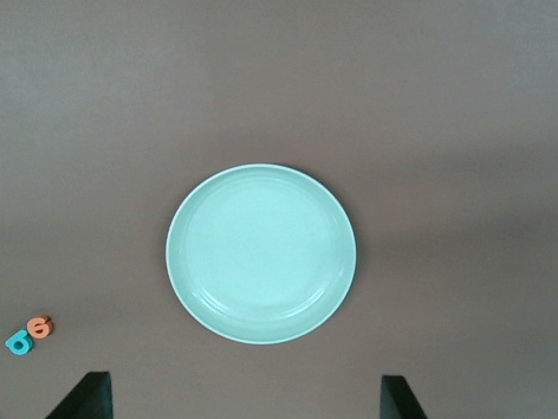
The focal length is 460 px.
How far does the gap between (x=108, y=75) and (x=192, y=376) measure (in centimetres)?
35.0

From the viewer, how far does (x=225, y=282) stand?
50.6 cm

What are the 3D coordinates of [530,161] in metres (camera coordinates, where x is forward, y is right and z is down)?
(0.475, 0.262, -0.050)

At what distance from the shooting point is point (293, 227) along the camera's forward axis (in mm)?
492

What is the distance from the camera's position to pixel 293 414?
55.1 cm

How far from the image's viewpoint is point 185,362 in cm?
53.6

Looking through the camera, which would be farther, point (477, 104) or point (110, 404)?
point (477, 104)

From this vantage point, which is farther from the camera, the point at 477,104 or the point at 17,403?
the point at 17,403

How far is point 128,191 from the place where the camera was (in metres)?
0.49

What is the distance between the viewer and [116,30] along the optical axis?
449 millimetres

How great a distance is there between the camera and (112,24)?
1.470ft

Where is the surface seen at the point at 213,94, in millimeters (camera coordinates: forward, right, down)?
(463, -66, -116)

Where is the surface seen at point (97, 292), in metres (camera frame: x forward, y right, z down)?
(0.516, -0.206, 0.095)

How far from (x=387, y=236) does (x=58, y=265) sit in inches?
14.39

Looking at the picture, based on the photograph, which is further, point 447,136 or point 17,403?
point 17,403

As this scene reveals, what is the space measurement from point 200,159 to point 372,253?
0.21 metres

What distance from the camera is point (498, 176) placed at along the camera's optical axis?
479mm

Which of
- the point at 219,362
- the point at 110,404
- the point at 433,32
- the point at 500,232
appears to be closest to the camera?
the point at 110,404

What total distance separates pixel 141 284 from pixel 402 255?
29.3 centimetres

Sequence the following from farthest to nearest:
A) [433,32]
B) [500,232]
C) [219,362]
[219,362] → [500,232] → [433,32]

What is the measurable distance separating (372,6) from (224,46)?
0.15m

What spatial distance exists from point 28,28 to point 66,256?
0.775 ft

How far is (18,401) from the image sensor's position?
55.1 centimetres
